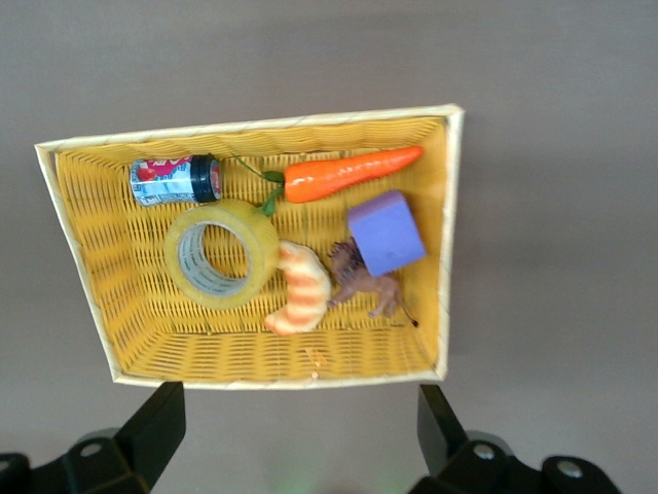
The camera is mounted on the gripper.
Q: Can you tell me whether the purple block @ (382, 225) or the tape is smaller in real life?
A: purple block
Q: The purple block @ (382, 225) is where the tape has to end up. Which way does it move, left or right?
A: right
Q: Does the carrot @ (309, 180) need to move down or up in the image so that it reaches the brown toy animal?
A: down
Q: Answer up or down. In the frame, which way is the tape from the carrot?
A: down
